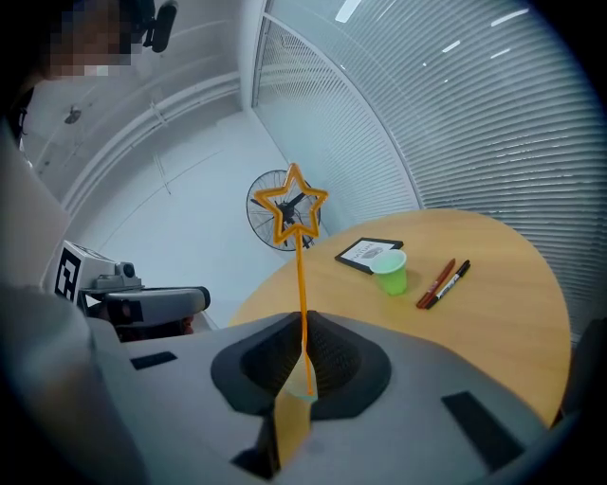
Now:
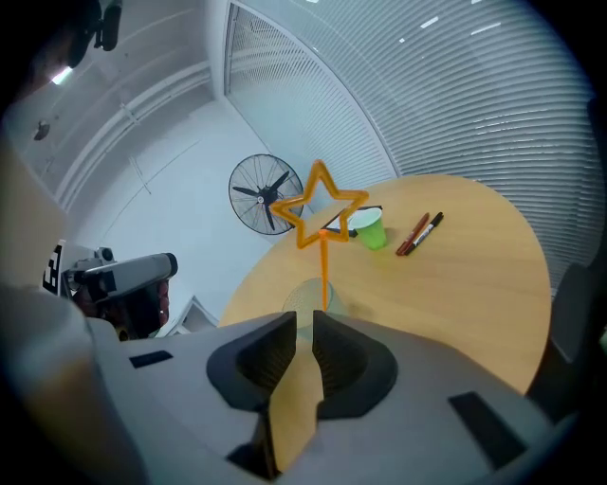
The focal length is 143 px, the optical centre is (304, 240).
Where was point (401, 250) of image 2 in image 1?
[422, 302]
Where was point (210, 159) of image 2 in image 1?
[231, 169]
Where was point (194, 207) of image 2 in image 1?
[211, 214]
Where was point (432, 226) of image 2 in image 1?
[458, 277]
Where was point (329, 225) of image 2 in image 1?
[345, 255]
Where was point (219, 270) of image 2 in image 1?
[228, 279]
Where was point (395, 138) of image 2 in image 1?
[418, 163]
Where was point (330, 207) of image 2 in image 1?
[347, 233]
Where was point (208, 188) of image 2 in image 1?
[227, 197]
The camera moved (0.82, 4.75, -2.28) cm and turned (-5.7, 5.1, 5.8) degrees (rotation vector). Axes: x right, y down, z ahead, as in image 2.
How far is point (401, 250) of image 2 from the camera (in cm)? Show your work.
Match in image 1: (422, 302)
Lens distortion: too large to triangulate
Depth by eye ≈ 25.0 cm
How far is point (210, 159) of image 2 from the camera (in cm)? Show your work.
Match in image 1: (231, 169)
Lens distortion: too large to triangulate
Depth by eye ≈ 132.4 cm
